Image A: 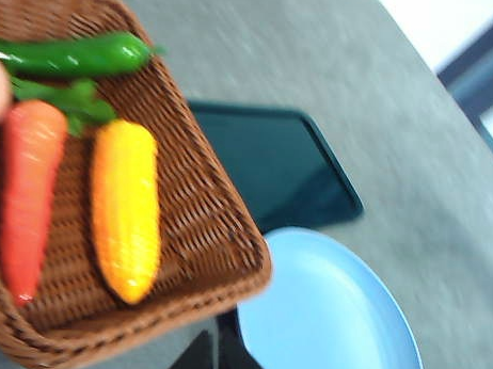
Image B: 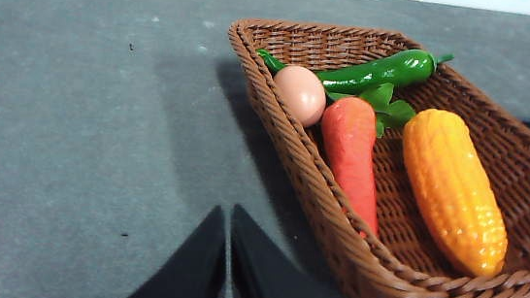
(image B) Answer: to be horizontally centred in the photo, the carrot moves left.
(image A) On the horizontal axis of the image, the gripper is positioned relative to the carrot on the right.
